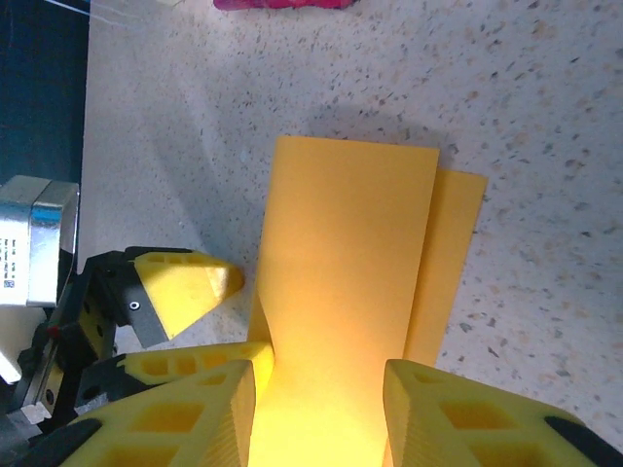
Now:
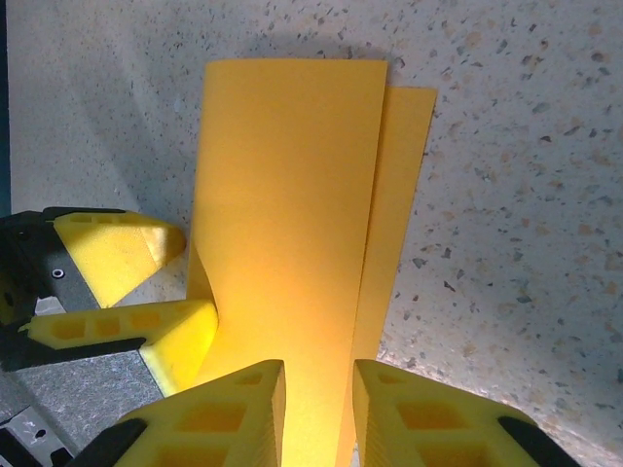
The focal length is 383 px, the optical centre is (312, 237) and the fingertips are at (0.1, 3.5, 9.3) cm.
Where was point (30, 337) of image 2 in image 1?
[126, 372]
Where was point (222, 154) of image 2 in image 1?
[287, 216]
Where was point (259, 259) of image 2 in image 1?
[318, 309]
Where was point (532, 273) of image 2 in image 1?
[571, 351]
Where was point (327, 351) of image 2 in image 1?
[375, 400]
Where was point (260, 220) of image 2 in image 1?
[320, 275]
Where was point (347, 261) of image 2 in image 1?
[398, 318]
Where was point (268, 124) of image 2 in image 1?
[331, 192]
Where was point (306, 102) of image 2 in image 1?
[367, 176]
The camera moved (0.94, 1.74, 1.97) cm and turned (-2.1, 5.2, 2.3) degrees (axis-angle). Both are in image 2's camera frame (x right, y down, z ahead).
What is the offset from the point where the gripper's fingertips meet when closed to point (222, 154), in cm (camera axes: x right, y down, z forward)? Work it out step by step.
Same point in image 1: (287, 216)
Lens distortion: small
Without the rotation = (287, 216) rotated by (2.1, -5.2, -2.3) degrees = (251, 203)
Parallax in y = 203 − 154 = 49 px
Pixels from centre = 203 − 237 = -34 px
Depth = (focal length × move down − pixels from centre × move ahead) ÷ parallax = (383 × 1.74 − (-34) × 1.97) ÷ 49 = (666.42 − (-66.98)) ÷ 49 = 733.4 ÷ 49 = 15.0 cm
Right of the camera = (x − centre x) × depth ÷ focal length = (222 − 312) × 15.0 ÷ 383 = -3.5 cm
Down from the camera = (y − centre y) × depth ÷ focal length = (154 − 237) × 15.0 ÷ 383 = -3.3 cm
From the fingertips = (right, down, depth) − fingertips = (-3.5, -3.3, 15.0) − (0.1, 3.5, 9.3) = (-3.6, -6.8, 5.7) cm
Between the fingers? no
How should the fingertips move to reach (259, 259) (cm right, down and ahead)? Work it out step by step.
Same point in image 1: (318, 309)
Lens distortion: small
Without the rotation = (318, 309) rotated by (2.1, -5.2, -2.3) degrees = (286, 295)
Parallax in y = 295 − 259 = 36 px
Pixels from centre = 295 − 237 = 58 px
Depth = (focal length × move down − pixels from centre × move ahead) ÷ parallax = (383 × 1.74 − 58 × 1.97) ÷ 36 = (666.42 − 114.26) ÷ 36 = 552.16 ÷ 36 = 15.3 cm
Right of the camera = (x − centre x) × depth ÷ focal length = (259 − 312) × 15.3 ÷ 383 = -2.1 cm
Down from the camera = (y − centre y) × depth ÷ focal length = (259 − 237) × 15.3 ÷ 383 = 0.9 cm
From the fingertips = (right, down, depth) − fingertips = (-2.1, 0.9, 15.3) − (0.1, 3.5, 9.3) = (-2.2, -2.6, 6.0) cm
Between the fingers? no
